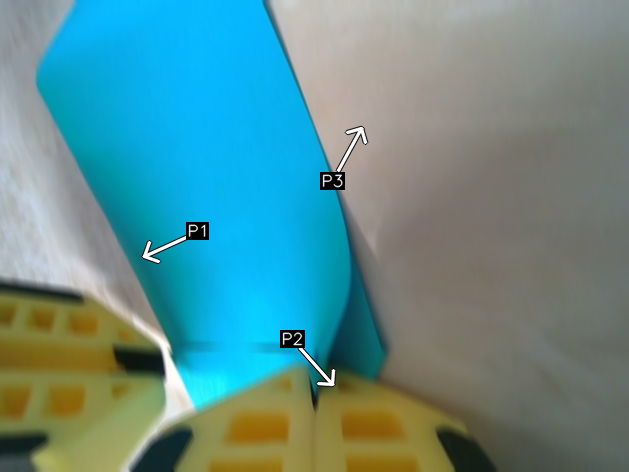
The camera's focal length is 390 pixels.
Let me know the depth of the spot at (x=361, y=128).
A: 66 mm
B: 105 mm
A
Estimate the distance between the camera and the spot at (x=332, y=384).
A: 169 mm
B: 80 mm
B
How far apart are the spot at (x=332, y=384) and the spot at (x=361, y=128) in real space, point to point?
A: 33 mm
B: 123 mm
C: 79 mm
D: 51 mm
D
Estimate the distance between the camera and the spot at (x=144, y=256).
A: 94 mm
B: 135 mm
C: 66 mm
B
